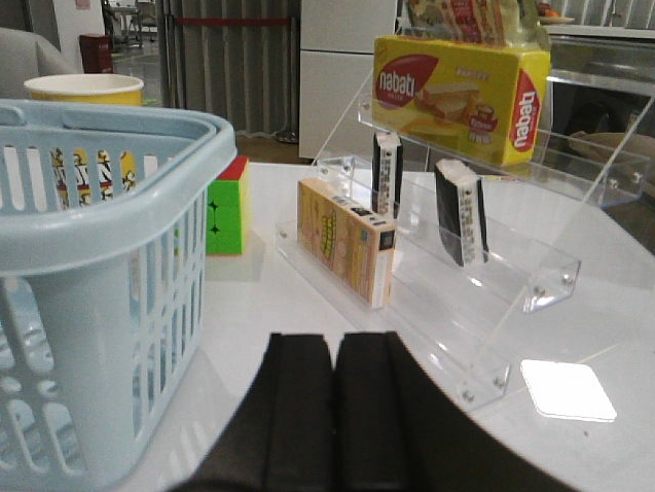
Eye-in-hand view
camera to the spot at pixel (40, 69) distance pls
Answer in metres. 1.519 m
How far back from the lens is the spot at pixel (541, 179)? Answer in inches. 17.6 in
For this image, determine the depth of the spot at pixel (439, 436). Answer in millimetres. 77 mm
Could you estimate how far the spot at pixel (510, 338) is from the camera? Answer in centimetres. 46.5 cm
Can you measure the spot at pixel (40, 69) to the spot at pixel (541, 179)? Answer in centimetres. 157.4 cm
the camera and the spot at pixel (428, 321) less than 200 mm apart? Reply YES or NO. NO
